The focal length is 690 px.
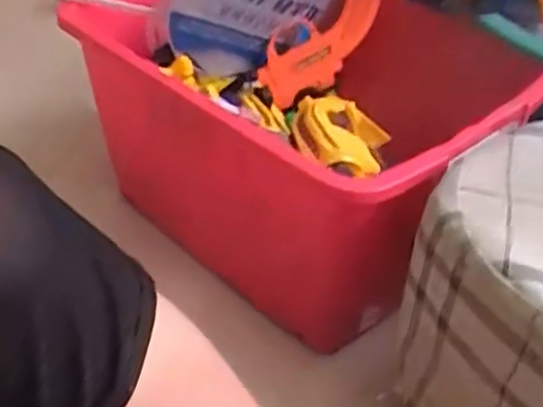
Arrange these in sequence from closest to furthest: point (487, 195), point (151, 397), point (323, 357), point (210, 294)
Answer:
point (151, 397), point (487, 195), point (323, 357), point (210, 294)

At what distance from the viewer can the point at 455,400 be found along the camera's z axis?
1.786 ft

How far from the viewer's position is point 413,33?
0.71 metres

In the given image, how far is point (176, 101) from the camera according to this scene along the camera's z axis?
65.4 cm

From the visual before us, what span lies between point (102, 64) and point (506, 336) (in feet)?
1.64

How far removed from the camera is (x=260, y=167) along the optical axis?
0.60 metres

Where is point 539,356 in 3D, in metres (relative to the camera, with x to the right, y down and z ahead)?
(0.171, 0.098, 0.442)

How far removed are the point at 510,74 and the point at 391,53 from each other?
5.24 inches

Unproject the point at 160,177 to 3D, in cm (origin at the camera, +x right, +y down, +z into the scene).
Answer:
(-12.7, -3.0, 78.8)

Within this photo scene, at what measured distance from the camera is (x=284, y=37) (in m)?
0.82

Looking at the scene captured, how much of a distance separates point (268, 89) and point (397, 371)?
0.35 meters

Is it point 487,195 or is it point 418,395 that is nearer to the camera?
point 487,195

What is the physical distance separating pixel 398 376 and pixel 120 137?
420 millimetres

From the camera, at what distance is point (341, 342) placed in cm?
72.0

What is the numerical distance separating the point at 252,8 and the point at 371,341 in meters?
0.38

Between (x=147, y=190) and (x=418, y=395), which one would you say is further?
(x=147, y=190)

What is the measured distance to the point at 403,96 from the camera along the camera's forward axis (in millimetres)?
780

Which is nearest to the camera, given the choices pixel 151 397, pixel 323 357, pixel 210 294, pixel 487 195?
pixel 151 397

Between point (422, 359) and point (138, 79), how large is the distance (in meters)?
0.38

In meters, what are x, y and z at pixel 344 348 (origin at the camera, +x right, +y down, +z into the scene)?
(0.077, 0.153, 0.727)

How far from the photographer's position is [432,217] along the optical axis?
0.54 metres

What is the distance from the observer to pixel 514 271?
44.3cm

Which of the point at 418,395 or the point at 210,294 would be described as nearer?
the point at 418,395
